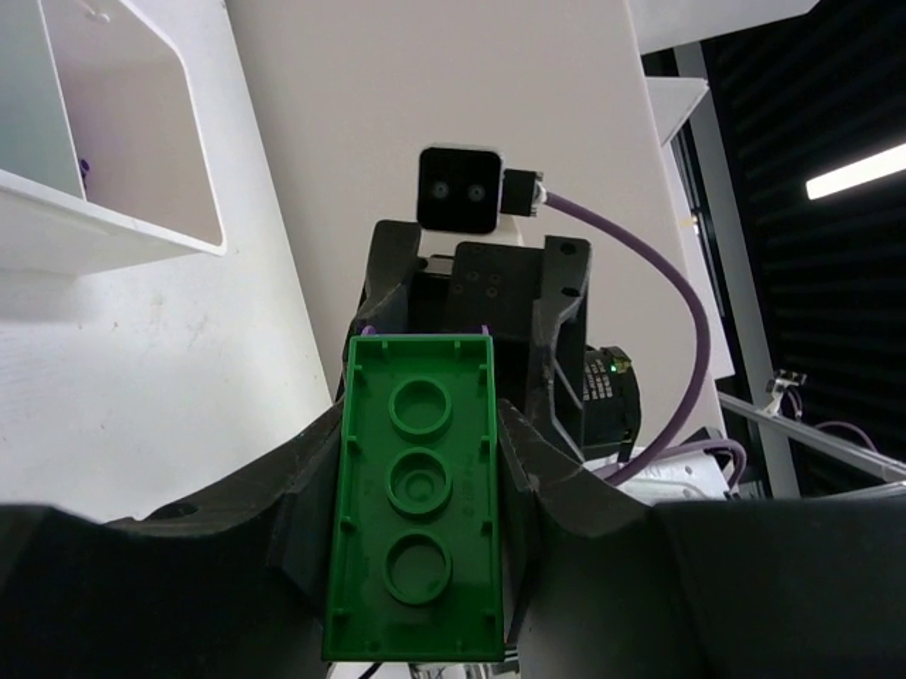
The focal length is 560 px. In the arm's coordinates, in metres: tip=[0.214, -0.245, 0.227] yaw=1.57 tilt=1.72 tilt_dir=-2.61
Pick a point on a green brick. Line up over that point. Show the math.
Green brick: pixel (418, 545)
Going straight down, the gripper lands: left of the image
Error right in the image ≈ 0.008 m
Error up in the image ≈ -0.044 m
Image right, in the arm's axes = (cos(yaw), sin(yaw)) = (cos(1.57), sin(1.57)) = (0.001, 1.000)
Image up, in the arm's axes = (-sin(yaw), cos(yaw)) = (-1.000, 0.001)
Move = error right × image right + error up × image up = 0.008 × (0.001, 1.000) + (-0.044) × (-1.000, 0.001) = (0.044, 0.008) m
New position = tip + move = (0.214, -0.245) + (0.044, 0.008) = (0.258, -0.237) m
Length of the move = √(0.044² + 0.008²) = 0.045 m
Already lined up (within 0.02 m)? 0.045 ≥ 0.02, so no
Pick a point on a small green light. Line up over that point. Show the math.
Small green light: pixel (613, 368)
Going straight down, the gripper lands: left of the image
Error right in the image ≈ 0.070 m
Error up in the image ≈ 0.147 m
Image right, in the arm's axes = (cos(yaw), sin(yaw)) = (cos(1.57), sin(1.57)) = (0.001, 1.000)
Image up, in the arm's axes = (-sin(yaw), cos(yaw)) = (-1.000, 0.001)
Move = error right × image right + error up × image up = 0.070 × (0.001, 1.000) + 0.147 × (-1.000, 0.001) = (-0.147, 0.070) m
New position = tip + move = (0.214, -0.245) + (-0.147, 0.070) = (0.067, -0.175) m
Length of the move = √((-0.147)² + 0.070²) = 0.163 m
Already lined up (within 0.02 m)? 0.163 ≥ 0.02, so no
